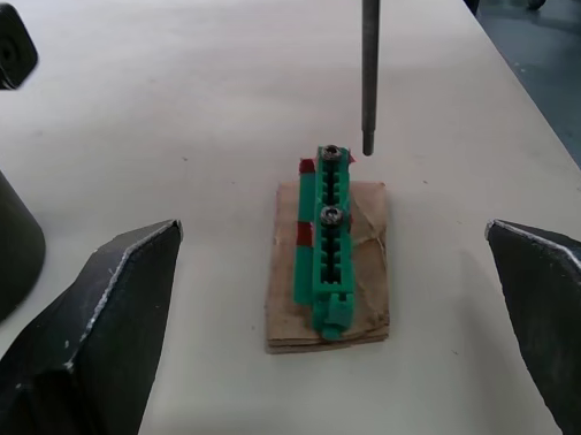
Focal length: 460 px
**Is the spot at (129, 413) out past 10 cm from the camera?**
No.

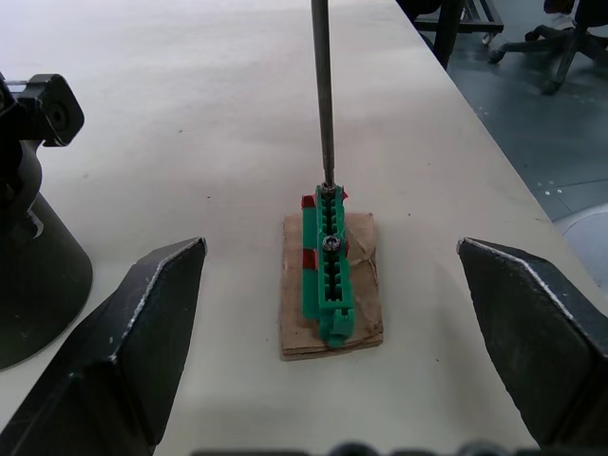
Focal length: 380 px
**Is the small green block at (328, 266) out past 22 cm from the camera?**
No.

